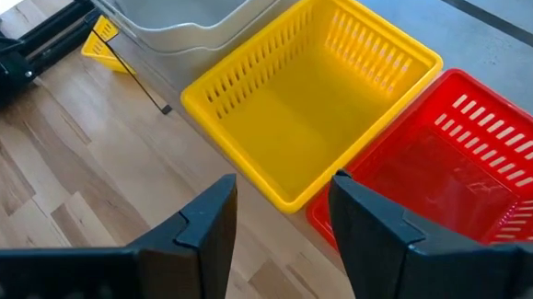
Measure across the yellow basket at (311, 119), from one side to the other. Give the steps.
Real size ≈ 11.9 cm
Edges: (260, 31), (368, 142)
Apparent size = √((368 - 260)² + (142 - 31)²) = 155 px
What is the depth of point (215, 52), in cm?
23.1
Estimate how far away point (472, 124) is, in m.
0.23
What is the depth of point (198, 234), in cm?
6.2
